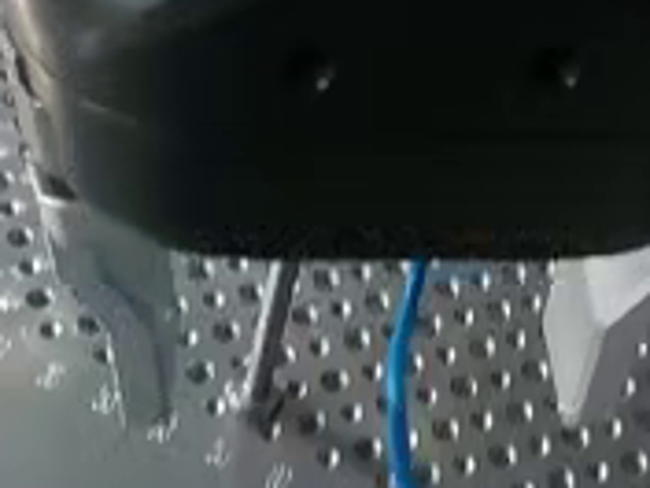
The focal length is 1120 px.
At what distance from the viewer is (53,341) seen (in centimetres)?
35.8

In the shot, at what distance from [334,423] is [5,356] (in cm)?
10.7

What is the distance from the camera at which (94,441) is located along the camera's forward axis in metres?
0.34

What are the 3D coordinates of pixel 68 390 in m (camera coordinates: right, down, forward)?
(-0.081, 0.046, 0.347)

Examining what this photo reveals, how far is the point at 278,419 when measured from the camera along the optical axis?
35.4 cm

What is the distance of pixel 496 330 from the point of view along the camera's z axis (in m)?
0.40

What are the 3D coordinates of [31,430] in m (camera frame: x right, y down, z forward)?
(-0.089, 0.057, 0.335)

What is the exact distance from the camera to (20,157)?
1.352 feet

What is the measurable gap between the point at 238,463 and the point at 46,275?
0.316ft

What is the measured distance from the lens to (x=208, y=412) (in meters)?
0.35

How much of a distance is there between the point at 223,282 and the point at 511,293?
10.5 cm

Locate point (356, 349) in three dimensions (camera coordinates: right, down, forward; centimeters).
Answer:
(1.1, 3.6, 37.9)

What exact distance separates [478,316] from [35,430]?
16.0 centimetres

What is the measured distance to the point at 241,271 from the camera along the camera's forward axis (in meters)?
0.39

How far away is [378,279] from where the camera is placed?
1.323 feet

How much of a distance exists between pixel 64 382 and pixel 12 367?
17 mm

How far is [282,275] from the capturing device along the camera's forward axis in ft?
1.02

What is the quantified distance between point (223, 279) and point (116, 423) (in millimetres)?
71
